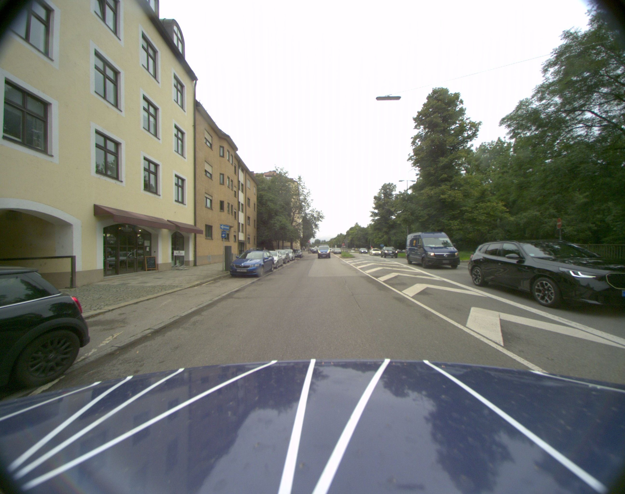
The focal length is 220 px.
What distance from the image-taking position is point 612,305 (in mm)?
4591

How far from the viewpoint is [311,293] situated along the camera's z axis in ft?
26.8

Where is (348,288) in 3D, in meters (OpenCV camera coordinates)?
(1.42, 1.59, 8.95)

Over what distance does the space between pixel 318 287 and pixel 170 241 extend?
10748 mm

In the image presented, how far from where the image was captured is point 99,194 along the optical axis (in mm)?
9407

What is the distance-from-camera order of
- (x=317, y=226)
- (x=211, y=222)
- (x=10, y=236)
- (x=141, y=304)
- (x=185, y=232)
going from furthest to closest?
1. (x=317, y=226)
2. (x=211, y=222)
3. (x=185, y=232)
4. (x=10, y=236)
5. (x=141, y=304)

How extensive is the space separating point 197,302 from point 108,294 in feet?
12.6

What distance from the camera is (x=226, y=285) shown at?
998 centimetres

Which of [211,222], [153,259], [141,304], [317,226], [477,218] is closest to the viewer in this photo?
[141,304]

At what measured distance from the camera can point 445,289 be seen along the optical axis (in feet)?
27.4

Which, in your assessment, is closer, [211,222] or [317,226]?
[211,222]

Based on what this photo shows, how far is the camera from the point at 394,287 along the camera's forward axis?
29.5ft

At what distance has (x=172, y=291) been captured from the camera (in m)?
8.66

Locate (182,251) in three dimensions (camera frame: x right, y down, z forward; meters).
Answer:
(-9.76, 0.14, 16.31)

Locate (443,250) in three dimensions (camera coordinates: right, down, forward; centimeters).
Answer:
(837, 10, 1415)

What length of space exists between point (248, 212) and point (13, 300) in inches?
1229

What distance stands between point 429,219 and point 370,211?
2541 centimetres

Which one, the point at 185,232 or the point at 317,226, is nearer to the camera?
the point at 185,232

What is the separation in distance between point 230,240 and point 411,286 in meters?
20.9

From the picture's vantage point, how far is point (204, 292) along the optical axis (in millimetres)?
8405

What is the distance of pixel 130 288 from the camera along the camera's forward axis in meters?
9.15

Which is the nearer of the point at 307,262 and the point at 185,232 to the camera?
the point at 185,232

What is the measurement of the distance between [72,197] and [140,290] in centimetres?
426
